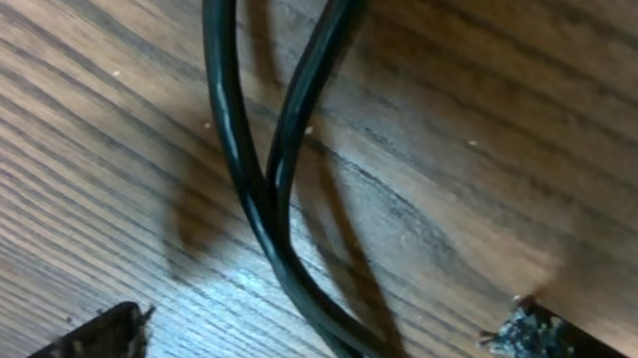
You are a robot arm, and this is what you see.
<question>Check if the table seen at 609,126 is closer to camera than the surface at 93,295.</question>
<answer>Yep</answer>
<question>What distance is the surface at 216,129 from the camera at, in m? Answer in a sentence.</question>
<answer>The estimated depth of the surface at 216,129 from the camera is 0.080 m.</answer>
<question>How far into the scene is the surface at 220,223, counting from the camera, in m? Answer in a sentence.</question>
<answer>From the lens, the surface at 220,223 is about 0.096 m away.</answer>
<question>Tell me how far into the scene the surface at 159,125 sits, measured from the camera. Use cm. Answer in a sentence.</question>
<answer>From where the picture was taken, the surface at 159,125 is about 8.8 cm away.</answer>
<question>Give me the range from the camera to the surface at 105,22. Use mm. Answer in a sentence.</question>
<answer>The estimated depth of the surface at 105,22 from the camera is 80 mm.</answer>
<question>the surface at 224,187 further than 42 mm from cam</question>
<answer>Yep</answer>
